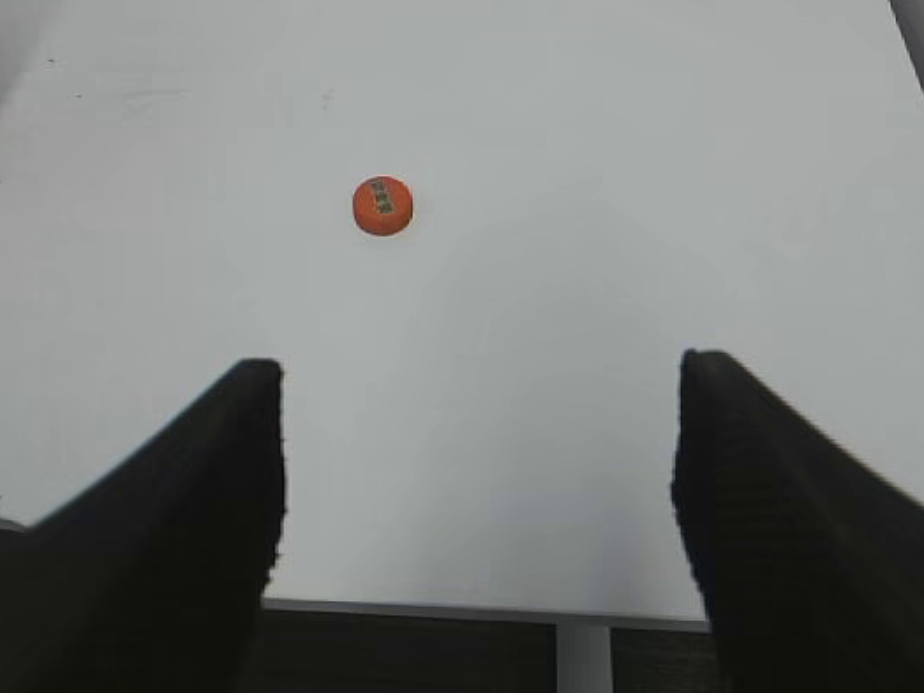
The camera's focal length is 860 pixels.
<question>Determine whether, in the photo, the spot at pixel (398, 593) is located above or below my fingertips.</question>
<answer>Below.</answer>
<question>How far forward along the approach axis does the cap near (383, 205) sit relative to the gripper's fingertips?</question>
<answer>~0.289 m.</answer>
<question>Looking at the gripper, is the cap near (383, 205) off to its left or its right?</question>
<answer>Left.</answer>
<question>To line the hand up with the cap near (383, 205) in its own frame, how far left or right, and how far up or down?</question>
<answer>Left 0.045 m; down 0.086 m.</answer>
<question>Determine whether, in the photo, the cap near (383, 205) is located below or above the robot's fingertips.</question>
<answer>Above.</answer>
